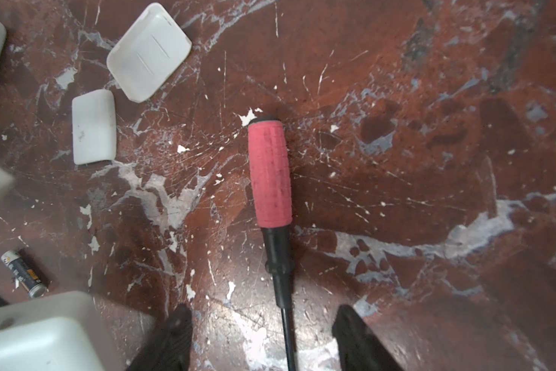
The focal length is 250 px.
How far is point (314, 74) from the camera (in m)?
0.151
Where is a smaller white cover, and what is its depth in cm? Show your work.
Pixel: (93, 126)
Edge pixels: (93, 91), (95, 162)
Size in pixels = sqrt((95 - 93)^2 + (162 - 91)^2) = 71 px
Actual size ≈ 4.9 cm
Depth = focal length * actual size / size in pixels = 250 * 4.9 / 71 = 17.3 cm
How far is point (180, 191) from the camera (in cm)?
17.0
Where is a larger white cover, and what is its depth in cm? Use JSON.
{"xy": [149, 52], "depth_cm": 17.6}
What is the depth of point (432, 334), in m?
0.128
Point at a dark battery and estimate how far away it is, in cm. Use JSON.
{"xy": [23, 273], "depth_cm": 19.3}
